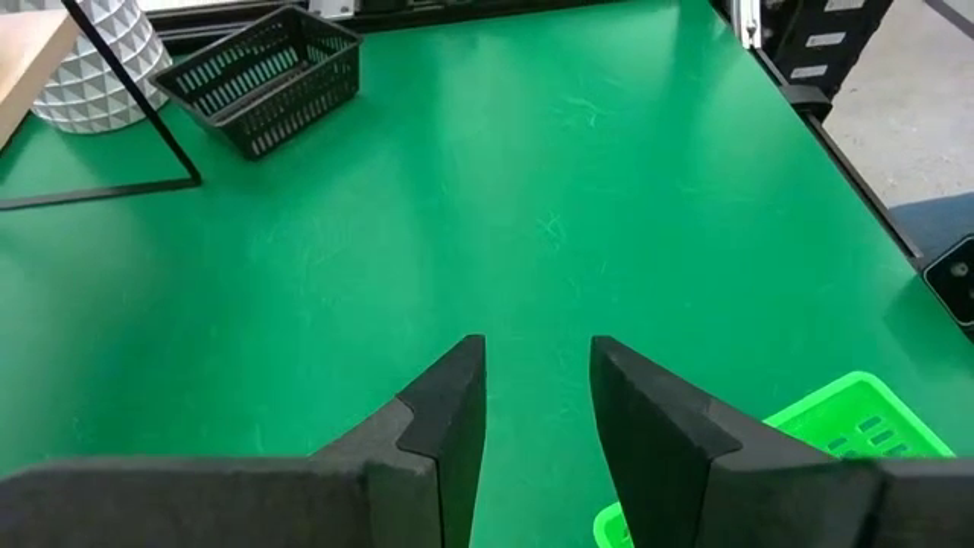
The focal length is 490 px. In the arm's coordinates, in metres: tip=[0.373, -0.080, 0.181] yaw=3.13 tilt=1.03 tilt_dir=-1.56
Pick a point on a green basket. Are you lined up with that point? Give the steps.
Green basket: pixel (849, 419)
Spot straight below the gripper: (524, 538)
Error right in the picture ≈ 0.160 m
Error up in the picture ≈ 0.043 m
Picture right, in the arm's axes = (cos(yaw), sin(yaw)) = (cos(3.13), sin(3.13)) = (-1.000, 0.012)
Picture up, in the arm's axes = (-sin(yaw), cos(yaw)) = (-0.012, -1.000)
Move = error right * picture right + error up * picture up = 0.160 * (-1.000, 0.012) + 0.043 * (-0.012, -1.000) = (-0.161, -0.041) m
Goal = tip + move = (0.373, -0.080) + (-0.161, -0.041) = (0.212, -0.121) m
Distance to move = sqrt((-0.161)^2 + (-0.041)^2) = 0.166 m
Lined up (within 0.02 m)? 0.166 >= 0.02, so no
